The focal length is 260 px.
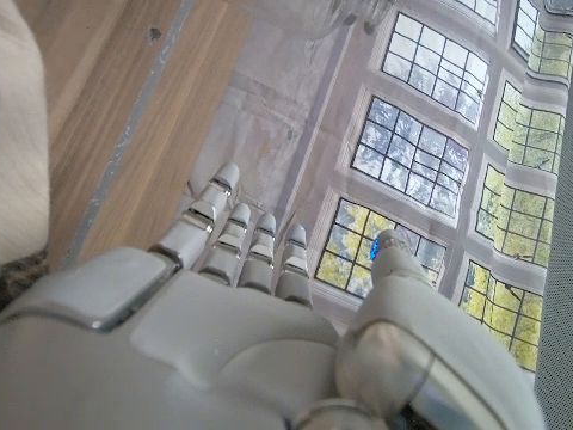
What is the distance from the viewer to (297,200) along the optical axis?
0.535 metres

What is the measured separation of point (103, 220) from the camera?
0.255 meters

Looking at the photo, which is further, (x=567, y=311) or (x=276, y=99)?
(x=567, y=311)

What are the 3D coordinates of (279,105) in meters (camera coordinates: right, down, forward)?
(-0.014, -0.212, 0.566)

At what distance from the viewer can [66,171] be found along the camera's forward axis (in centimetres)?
18.6

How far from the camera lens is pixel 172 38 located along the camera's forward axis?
0.273 m

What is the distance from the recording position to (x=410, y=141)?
23.91 inches

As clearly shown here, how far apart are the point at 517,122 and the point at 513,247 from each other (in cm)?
31.8

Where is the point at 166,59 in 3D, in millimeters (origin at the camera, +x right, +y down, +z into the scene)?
(-124, -148, 275)

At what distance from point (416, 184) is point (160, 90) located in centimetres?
52.8

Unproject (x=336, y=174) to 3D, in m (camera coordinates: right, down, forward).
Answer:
(0.103, -0.076, 0.558)

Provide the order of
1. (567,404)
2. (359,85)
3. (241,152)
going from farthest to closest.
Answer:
(567,404) > (359,85) > (241,152)

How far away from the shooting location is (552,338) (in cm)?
104.5

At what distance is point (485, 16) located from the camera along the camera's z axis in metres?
0.715

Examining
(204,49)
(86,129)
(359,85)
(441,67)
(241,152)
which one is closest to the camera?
(86,129)

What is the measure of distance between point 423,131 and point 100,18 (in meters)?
0.623

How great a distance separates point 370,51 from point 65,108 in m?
0.627

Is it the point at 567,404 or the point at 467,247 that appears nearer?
the point at 467,247

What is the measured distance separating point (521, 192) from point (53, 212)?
93.3 cm

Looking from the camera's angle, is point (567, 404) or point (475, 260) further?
point (567, 404)

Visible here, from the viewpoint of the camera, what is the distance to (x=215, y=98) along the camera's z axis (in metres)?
0.498

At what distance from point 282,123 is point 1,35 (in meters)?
0.485

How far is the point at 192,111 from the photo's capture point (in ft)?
1.319
